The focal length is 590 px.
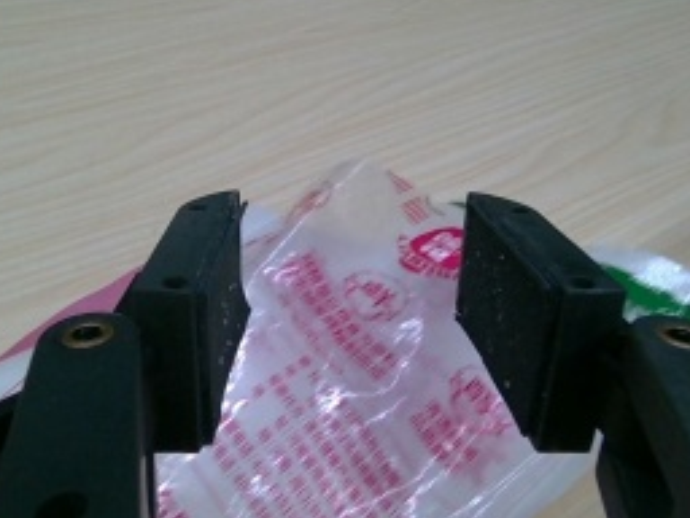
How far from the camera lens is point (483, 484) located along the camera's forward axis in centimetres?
15.0

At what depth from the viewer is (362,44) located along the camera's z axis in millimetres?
377

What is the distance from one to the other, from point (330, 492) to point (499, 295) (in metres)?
0.07

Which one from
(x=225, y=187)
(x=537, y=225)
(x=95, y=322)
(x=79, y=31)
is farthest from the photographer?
(x=79, y=31)

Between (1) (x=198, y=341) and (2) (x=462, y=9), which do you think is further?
(2) (x=462, y=9)

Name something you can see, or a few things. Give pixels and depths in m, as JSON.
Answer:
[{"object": "bag", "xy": [351, 362], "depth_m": 0.160}]

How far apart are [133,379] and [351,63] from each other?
325 mm

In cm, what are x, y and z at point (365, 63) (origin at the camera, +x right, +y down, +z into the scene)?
(1.2, -12.1, 36.1)

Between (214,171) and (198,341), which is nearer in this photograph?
(198,341)

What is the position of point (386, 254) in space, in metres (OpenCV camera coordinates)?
(0.013, -0.001, 0.193)

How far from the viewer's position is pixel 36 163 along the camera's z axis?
0.27 m

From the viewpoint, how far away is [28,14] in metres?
0.36

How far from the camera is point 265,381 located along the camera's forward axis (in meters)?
0.15

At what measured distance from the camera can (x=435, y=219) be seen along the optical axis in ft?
0.69

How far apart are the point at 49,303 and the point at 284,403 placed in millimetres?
121

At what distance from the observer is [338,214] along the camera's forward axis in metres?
0.19

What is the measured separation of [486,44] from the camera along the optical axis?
39.4 centimetres

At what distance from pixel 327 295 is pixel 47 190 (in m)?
0.16
